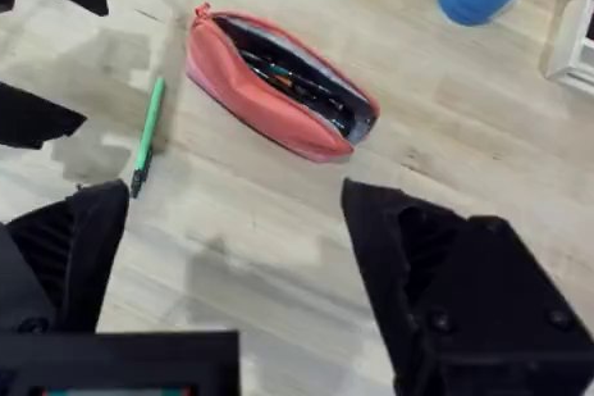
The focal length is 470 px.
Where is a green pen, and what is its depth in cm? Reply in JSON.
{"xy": [145, 148], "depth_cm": 53.9}
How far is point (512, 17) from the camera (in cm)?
60.5
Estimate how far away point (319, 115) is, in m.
0.480
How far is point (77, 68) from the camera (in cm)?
56.1
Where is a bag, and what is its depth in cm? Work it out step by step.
Position in the image: (254, 67)
Opposite edges: (192, 23), (355, 143)
Apparent span = √((355 − 192)² + (143 − 23)²) = 202 px
Actual span ≈ 22.4 cm
Depth = focal length × actual span ÷ apparent span = 470 × 22.4 ÷ 202 = 52.1 cm
